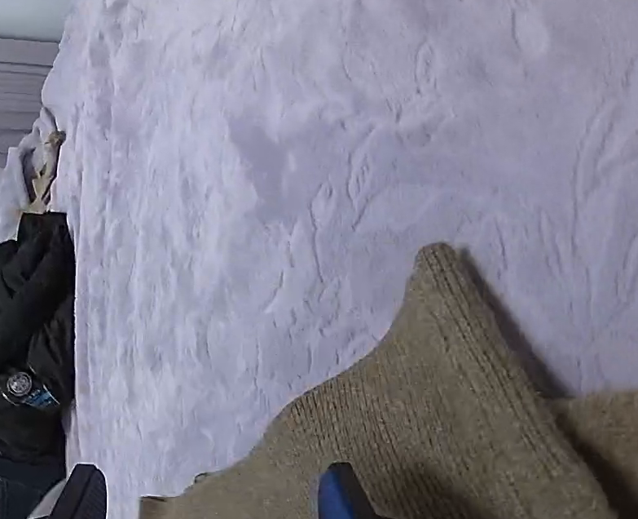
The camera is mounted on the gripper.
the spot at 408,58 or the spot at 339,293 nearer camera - The spot at 408,58
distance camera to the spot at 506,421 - 11.8 cm
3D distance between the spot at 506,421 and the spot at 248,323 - 15.6 cm
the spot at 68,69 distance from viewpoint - 106.1 cm
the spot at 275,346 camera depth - 22.7 cm
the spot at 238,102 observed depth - 26.2 cm
